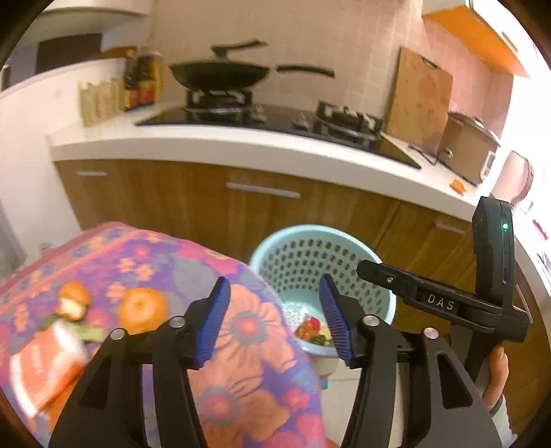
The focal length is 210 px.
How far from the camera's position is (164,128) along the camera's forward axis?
0.38m

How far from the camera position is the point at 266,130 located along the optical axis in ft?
1.33

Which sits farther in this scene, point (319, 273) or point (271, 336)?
point (319, 273)

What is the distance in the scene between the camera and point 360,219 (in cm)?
44.3

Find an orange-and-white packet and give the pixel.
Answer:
(41, 372)

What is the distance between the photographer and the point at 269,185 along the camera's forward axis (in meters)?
0.41

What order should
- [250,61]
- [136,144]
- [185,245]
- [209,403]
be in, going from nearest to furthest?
1. [209,403]
2. [185,245]
3. [136,144]
4. [250,61]

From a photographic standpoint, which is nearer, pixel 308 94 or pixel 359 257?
pixel 359 257

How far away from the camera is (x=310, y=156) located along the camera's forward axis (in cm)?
34.6

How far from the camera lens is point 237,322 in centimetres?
20.9

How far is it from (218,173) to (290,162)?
14.5cm

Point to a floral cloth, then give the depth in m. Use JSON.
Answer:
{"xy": [165, 255], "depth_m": 0.261}

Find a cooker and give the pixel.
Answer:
(472, 148)

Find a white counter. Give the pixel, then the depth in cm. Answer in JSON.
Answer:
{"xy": [207, 145], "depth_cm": 34.6}

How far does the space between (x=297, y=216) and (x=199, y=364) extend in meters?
0.41

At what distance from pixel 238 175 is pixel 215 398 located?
1.193 ft

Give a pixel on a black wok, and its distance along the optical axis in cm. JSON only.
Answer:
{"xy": [220, 74], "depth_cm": 43.1}

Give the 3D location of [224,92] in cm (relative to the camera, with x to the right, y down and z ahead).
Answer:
(-15.6, -41.2, 53.4)

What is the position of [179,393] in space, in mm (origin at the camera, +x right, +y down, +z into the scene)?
(-27, 47, 42)

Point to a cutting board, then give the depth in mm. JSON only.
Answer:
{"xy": [420, 100], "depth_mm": 638}

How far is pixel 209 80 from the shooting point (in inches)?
17.67

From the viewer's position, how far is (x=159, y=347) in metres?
0.06

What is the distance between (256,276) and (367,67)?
0.92 metres
